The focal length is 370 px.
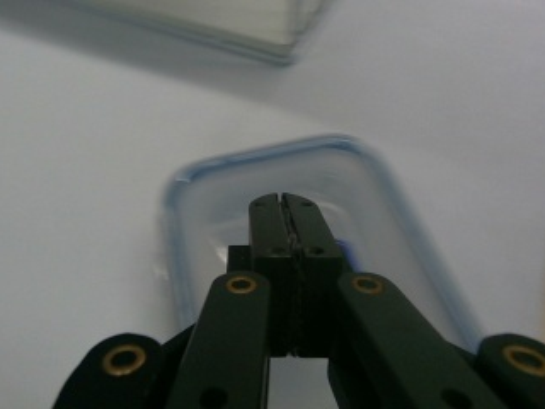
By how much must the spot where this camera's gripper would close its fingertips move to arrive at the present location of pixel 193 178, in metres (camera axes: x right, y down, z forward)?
(-0.046, -0.021, 0.094)

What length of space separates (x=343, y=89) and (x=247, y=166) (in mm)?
90

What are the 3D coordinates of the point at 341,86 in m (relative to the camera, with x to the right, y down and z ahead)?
(0.046, -0.079, 0.251)

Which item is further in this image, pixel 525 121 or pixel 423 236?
pixel 525 121

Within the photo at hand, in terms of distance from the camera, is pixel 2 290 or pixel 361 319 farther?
pixel 2 290

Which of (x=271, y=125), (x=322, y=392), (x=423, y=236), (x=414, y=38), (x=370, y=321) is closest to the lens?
(x=370, y=321)

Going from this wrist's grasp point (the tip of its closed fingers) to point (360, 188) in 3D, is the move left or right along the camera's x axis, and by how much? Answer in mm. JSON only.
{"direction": "right", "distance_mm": 47}

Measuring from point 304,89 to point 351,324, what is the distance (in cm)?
20.8

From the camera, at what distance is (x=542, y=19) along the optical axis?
0.923ft

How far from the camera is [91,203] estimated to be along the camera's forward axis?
0.665ft

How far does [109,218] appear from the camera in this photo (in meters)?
0.20

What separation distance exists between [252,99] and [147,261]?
126 mm

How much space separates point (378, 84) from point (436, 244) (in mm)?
118

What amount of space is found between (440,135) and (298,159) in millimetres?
88

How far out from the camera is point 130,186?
20.9 centimetres

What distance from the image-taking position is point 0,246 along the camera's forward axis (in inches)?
7.43

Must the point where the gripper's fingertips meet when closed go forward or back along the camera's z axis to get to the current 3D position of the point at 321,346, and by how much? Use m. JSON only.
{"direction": "back", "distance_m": 0.035}

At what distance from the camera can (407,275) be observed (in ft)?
0.60

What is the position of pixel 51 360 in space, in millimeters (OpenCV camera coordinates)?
(-99, 70, 159)

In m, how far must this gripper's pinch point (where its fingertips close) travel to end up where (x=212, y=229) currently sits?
0.09

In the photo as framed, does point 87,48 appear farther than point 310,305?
Yes

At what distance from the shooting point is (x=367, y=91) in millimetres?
248

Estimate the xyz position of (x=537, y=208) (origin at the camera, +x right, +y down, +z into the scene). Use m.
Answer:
(0.138, 0.002, 0.202)

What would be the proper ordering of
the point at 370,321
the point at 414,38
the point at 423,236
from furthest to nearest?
the point at 414,38
the point at 423,236
the point at 370,321

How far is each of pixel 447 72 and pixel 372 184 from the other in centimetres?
11.1

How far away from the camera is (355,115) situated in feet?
0.78

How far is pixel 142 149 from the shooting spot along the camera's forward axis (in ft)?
0.73
